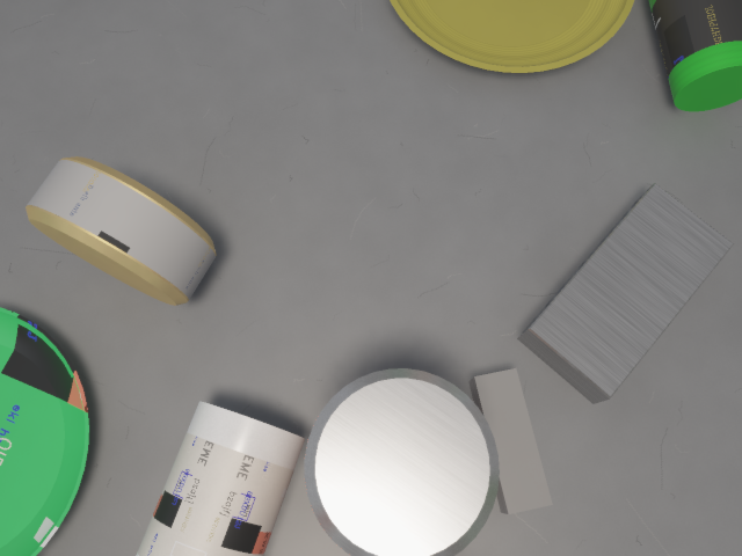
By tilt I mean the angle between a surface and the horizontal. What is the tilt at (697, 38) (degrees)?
43
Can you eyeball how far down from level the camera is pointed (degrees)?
73
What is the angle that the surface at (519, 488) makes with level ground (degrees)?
0
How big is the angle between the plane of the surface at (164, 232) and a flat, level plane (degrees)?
44
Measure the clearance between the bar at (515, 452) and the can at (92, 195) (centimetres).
14.2
